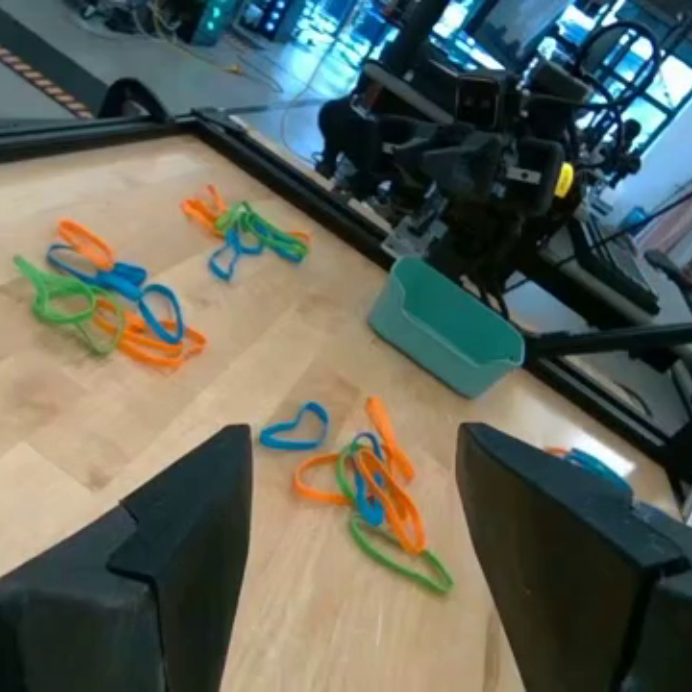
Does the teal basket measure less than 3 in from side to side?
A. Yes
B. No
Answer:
B
